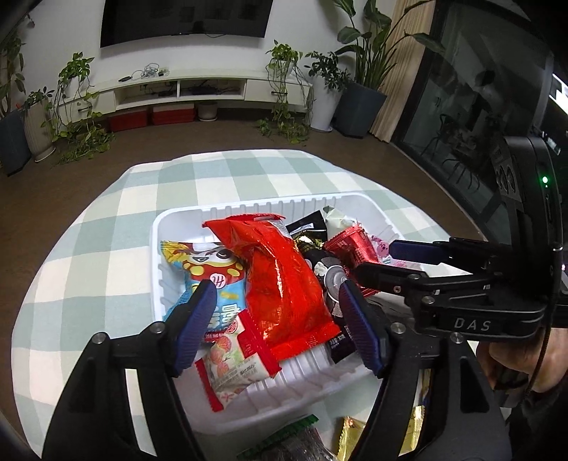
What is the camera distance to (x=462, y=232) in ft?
4.223

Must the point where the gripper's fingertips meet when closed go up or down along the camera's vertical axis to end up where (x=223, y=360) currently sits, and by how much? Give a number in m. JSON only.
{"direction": "down", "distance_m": 0.046}

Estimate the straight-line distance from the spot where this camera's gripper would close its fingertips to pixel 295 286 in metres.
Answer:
0.016

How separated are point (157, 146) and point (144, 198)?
1.216 meters

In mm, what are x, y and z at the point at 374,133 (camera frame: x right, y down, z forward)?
(1069, -1040, 2081)

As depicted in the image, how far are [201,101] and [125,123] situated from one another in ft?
2.100

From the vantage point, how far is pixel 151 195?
0.254m

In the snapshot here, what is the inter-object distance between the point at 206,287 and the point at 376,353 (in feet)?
0.284

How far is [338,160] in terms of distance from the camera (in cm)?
146.7

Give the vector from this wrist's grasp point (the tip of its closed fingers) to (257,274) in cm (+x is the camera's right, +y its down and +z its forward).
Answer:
(-1.3, -0.4, 1.1)

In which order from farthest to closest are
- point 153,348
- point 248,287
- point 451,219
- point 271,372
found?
point 451,219 > point 248,287 > point 271,372 > point 153,348

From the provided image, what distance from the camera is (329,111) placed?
1655 mm

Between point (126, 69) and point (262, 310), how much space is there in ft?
6.471

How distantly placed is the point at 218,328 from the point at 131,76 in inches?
74.82

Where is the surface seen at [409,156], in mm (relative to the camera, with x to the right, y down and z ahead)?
(1491, -811, 2065)

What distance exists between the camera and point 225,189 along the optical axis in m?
0.294

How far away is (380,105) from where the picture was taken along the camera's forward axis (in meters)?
1.636

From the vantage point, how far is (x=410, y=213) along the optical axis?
355mm

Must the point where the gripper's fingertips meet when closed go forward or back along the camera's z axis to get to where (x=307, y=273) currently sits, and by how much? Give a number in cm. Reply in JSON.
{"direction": "forward", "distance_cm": 2.6}

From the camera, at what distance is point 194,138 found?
51.92 inches

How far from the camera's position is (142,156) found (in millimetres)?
1099

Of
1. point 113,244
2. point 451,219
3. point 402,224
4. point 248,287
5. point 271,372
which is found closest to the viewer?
point 271,372

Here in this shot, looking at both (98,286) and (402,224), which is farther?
(402,224)

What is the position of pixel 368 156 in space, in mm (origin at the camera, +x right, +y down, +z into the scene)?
(773, -607, 1676)

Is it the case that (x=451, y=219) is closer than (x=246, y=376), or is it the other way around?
(x=246, y=376)

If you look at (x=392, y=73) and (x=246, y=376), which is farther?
(x=392, y=73)

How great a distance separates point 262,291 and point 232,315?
0.086 ft
